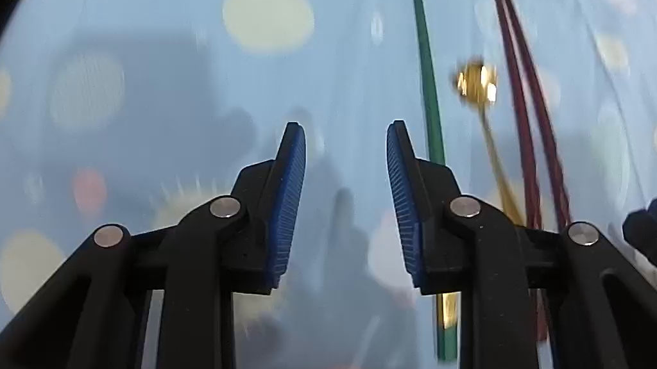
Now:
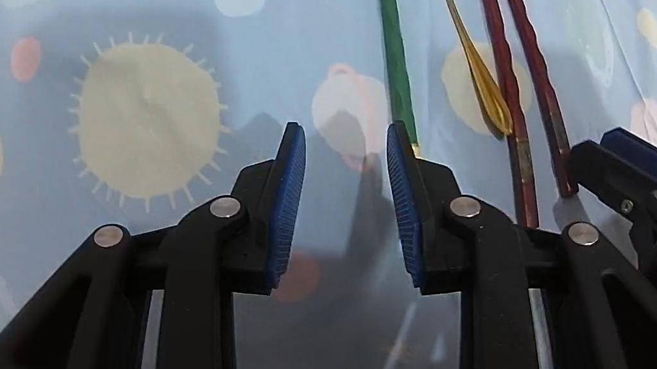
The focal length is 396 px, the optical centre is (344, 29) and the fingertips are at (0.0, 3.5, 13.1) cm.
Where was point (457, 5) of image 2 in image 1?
[497, 148]
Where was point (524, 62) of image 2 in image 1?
[550, 199]
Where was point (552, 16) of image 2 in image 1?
[578, 146]
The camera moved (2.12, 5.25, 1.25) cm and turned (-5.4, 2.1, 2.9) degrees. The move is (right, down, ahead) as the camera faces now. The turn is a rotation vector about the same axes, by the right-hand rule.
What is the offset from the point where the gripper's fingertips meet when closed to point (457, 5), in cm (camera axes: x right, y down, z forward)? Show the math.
In image 1: (497, 148)
Lens distortion: too large to triangulate
Estimated depth: about 19.3 cm
Right of the camera: about 5.7 cm
Down from the camera: about -1.2 cm
Offset = (right, down, depth) - fingertips = (5.7, -1.2, 19.3) - (0.0, 3.5, 13.1) = (5.7, -4.7, 6.2) cm
Between the fingers? no
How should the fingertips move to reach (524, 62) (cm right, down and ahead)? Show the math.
In image 1: (550, 199)
Lens distortion: too large to triangulate
Estimated depth: about 18.0 cm
Right of the camera: about 8.9 cm
Down from the camera: about 1.6 cm
Offset = (right, down, depth) - fingertips = (8.9, 1.6, 18.0) - (0.0, 3.5, 13.1) = (8.9, -1.9, 4.9) cm
Between the fingers? no
